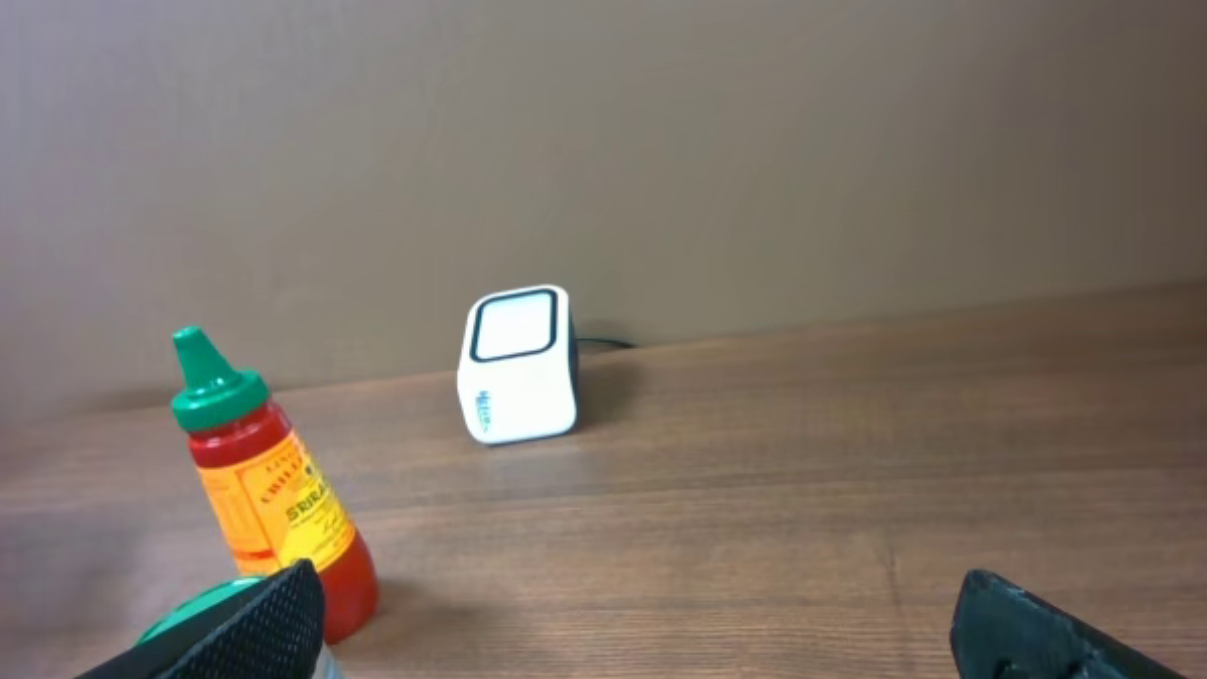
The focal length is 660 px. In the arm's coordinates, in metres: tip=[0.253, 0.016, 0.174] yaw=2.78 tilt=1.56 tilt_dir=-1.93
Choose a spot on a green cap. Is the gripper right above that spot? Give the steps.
Green cap: at (218, 397)
Where the gripper would land: below the picture
Error right in the picture: about -0.205 m
Error up in the picture: about 0.191 m
Picture right, in the arm's axes = (cos(yaw), sin(yaw)) = (cos(2.78), sin(2.78)) = (-0.935, 0.354)
Picture up, in the arm's axes = (-sin(yaw), cos(yaw)) = (-0.354, -0.935)
Move = error right * picture right + error up * picture up = -0.205 * (-0.935, 0.354) + 0.191 * (-0.354, -0.935) = (0.124, -0.251) m
New position = tip + move = (0.253, 0.016) + (0.124, -0.251) = (0.377, -0.235) m
Distance to move = sqrt(0.124^2 + (-0.251)^2) = 0.280 m
Lined up (within 0.02 m)? 0.280 >= 0.02, so no
